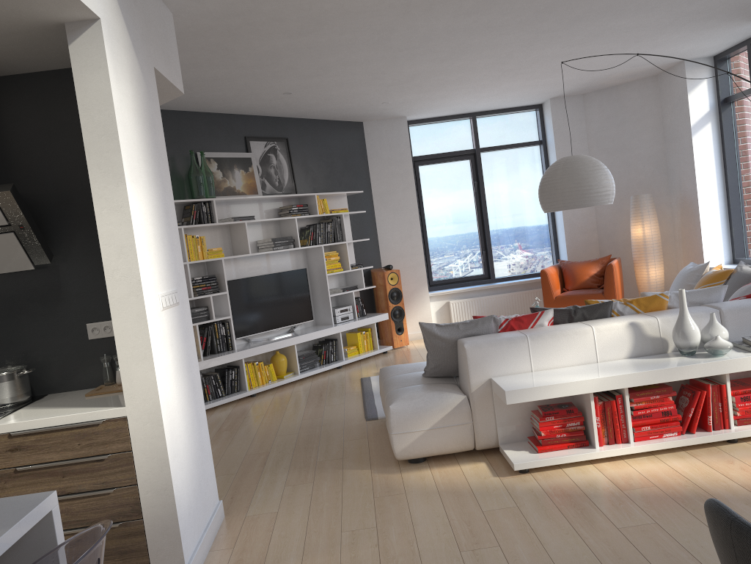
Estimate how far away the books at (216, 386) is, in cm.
650.7
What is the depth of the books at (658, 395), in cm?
384.6
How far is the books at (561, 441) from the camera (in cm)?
389.2
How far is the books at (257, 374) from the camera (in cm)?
680.9
